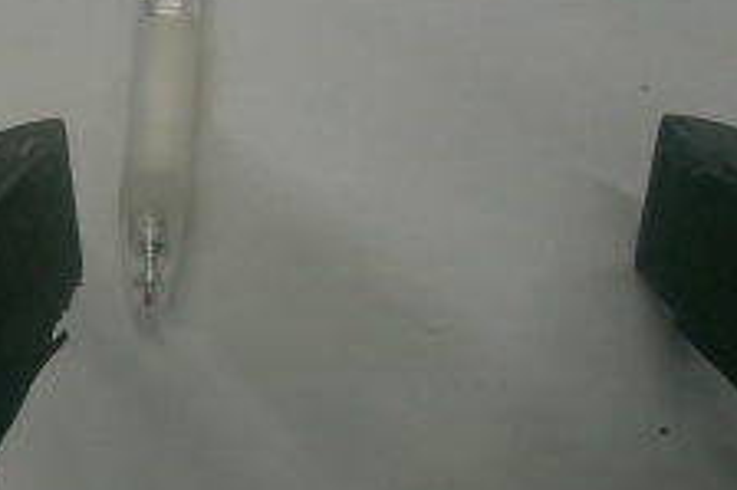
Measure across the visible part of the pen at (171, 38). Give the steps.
Physical size ≈ 1.1 cm
Endpoints: (136, 34), (198, 41)
Apparent size = √((198 - 136)² + (41 - 34)²) = 62 px
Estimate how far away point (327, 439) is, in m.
0.10
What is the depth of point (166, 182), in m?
0.11
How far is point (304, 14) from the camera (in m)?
0.14
